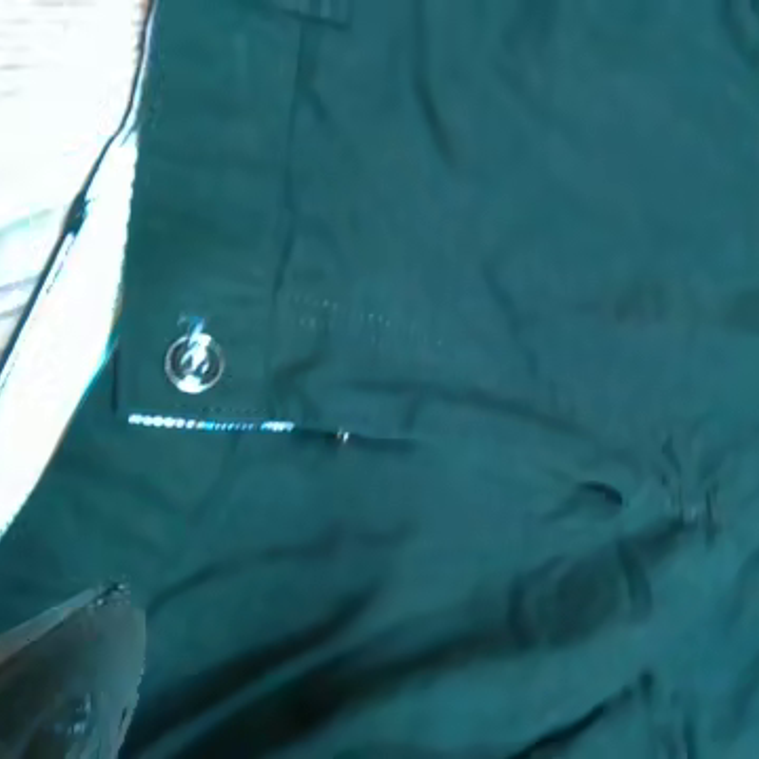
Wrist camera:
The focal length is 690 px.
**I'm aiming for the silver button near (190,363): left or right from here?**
Left, I think.

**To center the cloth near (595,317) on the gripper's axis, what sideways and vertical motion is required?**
The gripper should go 1.9 inches right and 1.0 inches down.

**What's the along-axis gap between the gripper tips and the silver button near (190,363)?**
Estimated 4.4 inches.

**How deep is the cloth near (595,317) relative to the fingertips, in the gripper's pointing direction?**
7.3 inches or so.

